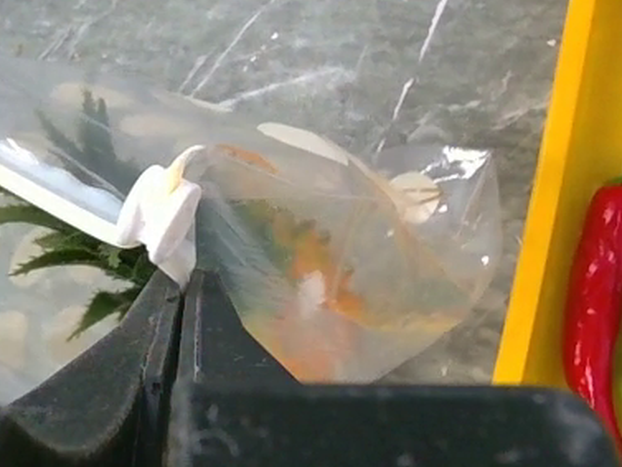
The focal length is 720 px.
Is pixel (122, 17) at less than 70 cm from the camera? yes
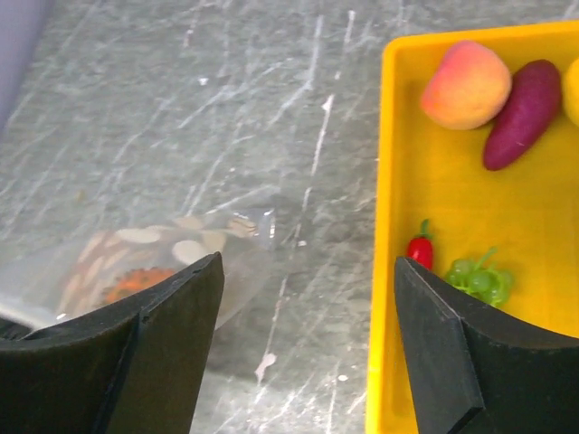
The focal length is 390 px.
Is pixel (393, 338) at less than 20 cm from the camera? no
